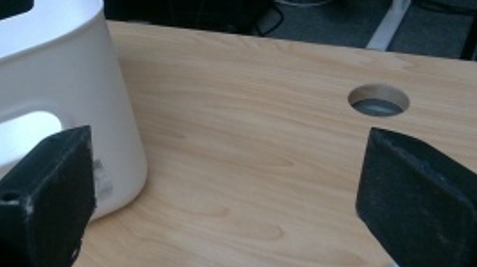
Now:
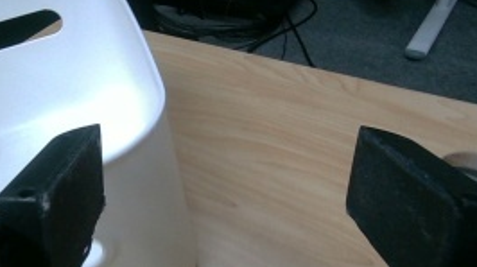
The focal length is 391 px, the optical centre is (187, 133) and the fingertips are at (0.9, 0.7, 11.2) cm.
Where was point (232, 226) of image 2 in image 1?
[179, 151]
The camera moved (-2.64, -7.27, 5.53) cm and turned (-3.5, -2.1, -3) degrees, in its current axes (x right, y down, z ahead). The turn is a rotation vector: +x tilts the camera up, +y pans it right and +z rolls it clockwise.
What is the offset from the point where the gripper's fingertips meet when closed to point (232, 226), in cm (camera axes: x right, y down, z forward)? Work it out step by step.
Same point in image 1: (179, 151)
Lens distortion: small
Without the rotation = (179, 151) rotated by (3.5, 2.1, 3) degrees = (193, 127)
Parallax in y = 127 − 226 = -99 px
Pixels from centre = 127 − 133 = -6 px
Depth = (focal length × move down − pixels from centre × move ahead) / parallax = (391 × (-7.27) − (-6) × 5.53) / (-99) = (-2842.57 − (-33.18)) / (-99) = -2809.39 / (-99) = 28.4 cm
Right of the camera = (x − centre x) × depth / focal length = (232 − 187) × 28.4 / 391 = 3.3 cm
Down from the camera = (y − centre y) × depth / focal length = (226 − 133) × 28.4 / 391 = 6.8 cm
Offset = (right, down, depth) − fingertips = (3.3, 6.8, 28.4) − (0.9, 0.7, 11.2) = (2.4, 6.1, 17.2) cm
Is that point where the fingertips would close? no
